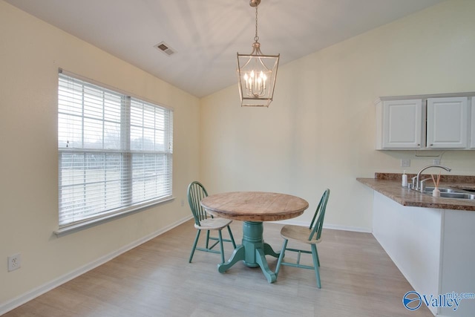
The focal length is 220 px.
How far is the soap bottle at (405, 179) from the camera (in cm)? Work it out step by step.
Endpoints: (404, 171), (404, 187)
Actual span ≈ 20.2 cm
Span in pixels = 187 - 171 = 16 px
Distance = focal length × actual span / span in pixels = 220 × 20.2 / 16 = 277.8 cm
